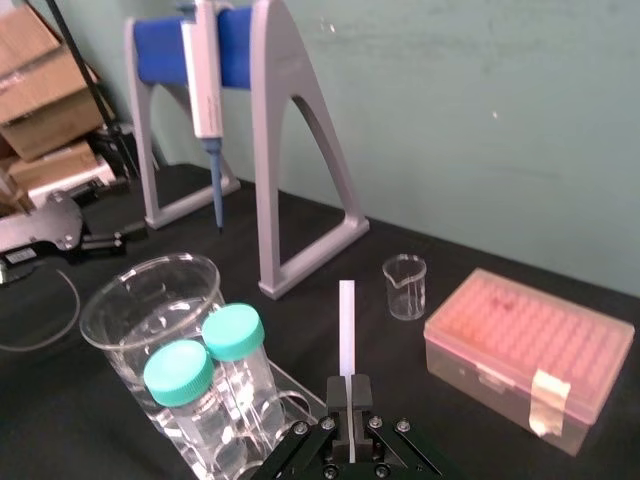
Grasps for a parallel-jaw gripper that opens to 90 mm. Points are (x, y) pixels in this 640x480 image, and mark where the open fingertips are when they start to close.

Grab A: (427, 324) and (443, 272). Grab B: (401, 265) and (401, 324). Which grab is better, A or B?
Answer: B

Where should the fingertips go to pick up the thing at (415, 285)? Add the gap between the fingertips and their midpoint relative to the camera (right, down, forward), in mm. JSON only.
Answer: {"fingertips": [[373, 293], [438, 291]], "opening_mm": 61, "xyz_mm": [78, 44, 378]}

